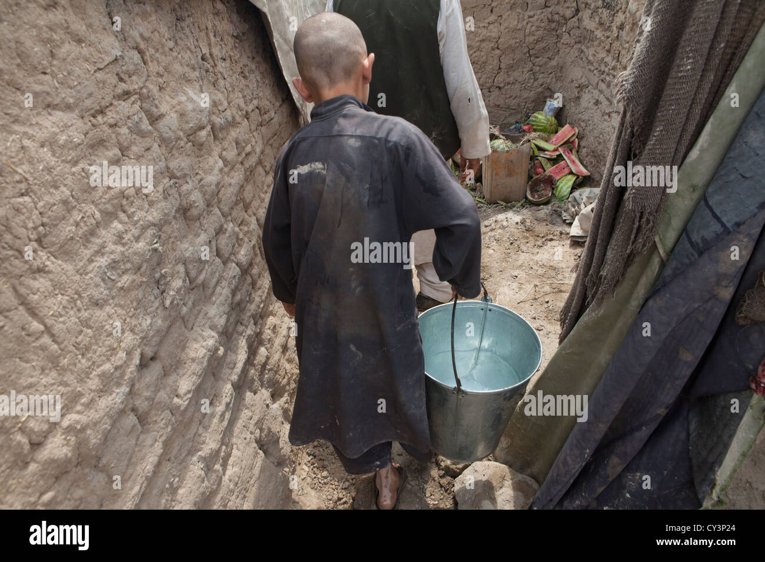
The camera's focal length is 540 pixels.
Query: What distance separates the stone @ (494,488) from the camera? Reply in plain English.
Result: The stone @ (494,488) sits 1.53 m from the camera.
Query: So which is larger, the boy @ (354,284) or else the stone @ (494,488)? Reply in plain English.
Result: If the boy @ (354,284) and the stone @ (494,488) were placed side by side, the bigger would be the boy.
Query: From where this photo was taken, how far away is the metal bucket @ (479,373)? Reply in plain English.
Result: The metal bucket @ (479,373) has a depth from the camera of 1.63 m.
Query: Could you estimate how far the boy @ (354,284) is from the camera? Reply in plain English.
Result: From the look of it, the boy @ (354,284) is 1.13 m from the camera.
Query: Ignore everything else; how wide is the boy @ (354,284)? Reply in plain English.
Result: The boy @ (354,284) measures 0.44 m across.
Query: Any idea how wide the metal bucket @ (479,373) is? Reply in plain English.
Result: The width across the metal bucket @ (479,373) works out to 0.29 m.
